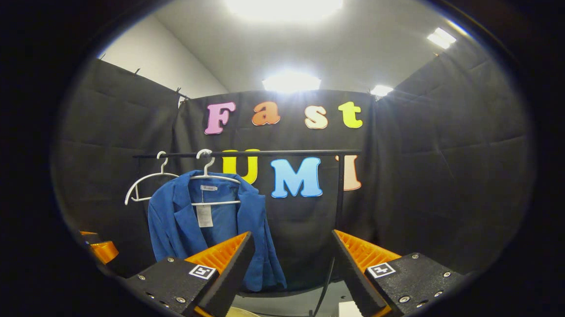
The photo places the jacket at <210, 227> at a depth of 42 cm.
The photo places pixel <412, 231> at a depth of 50 cm.
The photo places pixel <224, 221> at a depth of 44 cm.
The photo places pixel <316, 152> at a depth of 43 cm.
